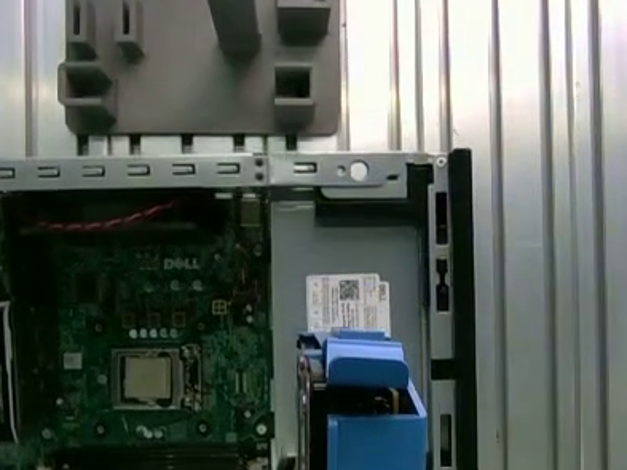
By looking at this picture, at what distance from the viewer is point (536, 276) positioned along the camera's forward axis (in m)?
0.488

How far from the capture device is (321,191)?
0.317 m

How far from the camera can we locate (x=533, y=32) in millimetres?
508

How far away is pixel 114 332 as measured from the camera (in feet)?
1.492

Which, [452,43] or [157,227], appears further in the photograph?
[452,43]

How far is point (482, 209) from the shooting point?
492 millimetres

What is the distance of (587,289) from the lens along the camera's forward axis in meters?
0.488

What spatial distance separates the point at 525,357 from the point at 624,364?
3.11 inches

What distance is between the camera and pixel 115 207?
32.3 centimetres

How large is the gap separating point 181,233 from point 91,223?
0.046 metres

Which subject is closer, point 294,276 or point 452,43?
point 294,276

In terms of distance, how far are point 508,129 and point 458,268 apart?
0.223 metres

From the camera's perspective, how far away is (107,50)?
486 mm

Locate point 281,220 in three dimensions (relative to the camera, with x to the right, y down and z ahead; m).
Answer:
(-0.016, -0.007, 0.327)

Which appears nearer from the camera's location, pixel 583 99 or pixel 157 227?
pixel 157 227

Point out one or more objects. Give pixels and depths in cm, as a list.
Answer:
- motherboard (123, 368): 44.8 cm

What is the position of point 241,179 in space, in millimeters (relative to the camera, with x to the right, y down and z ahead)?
(-35, -27, 314)

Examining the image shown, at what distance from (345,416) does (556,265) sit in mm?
412
